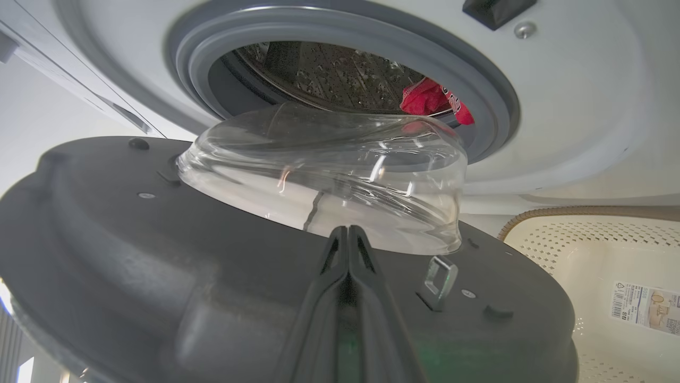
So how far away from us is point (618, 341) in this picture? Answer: approx. 35.2 cm
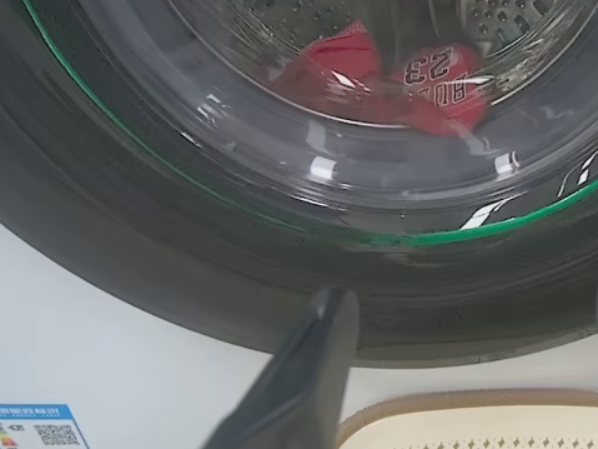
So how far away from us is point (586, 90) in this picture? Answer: approx. 34.2 cm
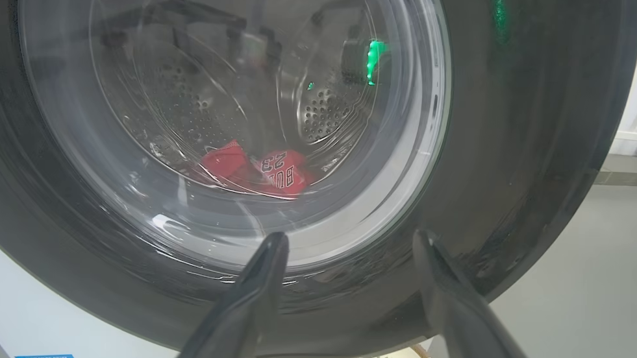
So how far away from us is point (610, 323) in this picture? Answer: approx. 66.2 cm
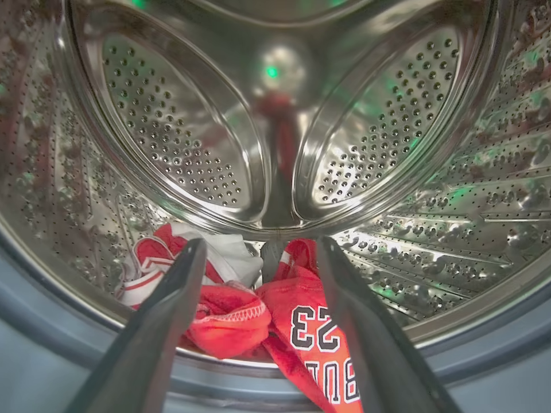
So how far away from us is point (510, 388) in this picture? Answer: approx. 13.5 cm
